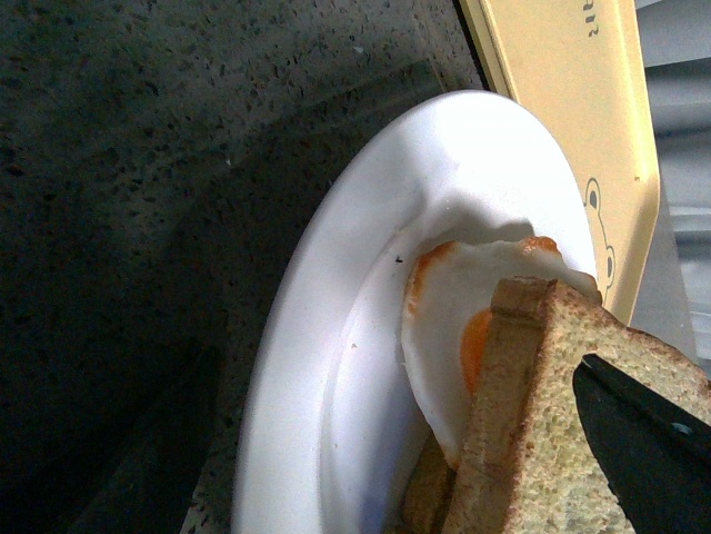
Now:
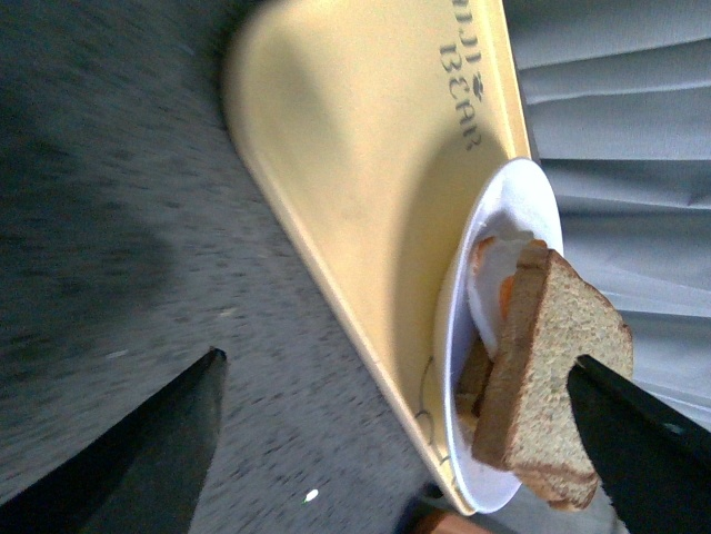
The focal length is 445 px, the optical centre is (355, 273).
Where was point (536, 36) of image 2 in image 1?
out of view
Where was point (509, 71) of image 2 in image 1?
out of view
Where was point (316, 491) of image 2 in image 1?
hidden
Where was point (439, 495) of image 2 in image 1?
hidden
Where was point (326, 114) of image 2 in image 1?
out of view
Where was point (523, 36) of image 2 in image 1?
out of view
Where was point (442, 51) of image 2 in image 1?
out of view
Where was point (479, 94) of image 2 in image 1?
out of view
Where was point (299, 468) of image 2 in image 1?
hidden
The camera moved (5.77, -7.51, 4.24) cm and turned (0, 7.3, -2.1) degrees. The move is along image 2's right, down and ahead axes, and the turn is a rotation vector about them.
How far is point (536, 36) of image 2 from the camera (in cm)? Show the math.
In image 1: out of view, so can't triangulate
Depth: about 31.0 cm
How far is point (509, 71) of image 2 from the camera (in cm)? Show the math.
In image 1: out of view, so can't triangulate
Depth: about 28.7 cm
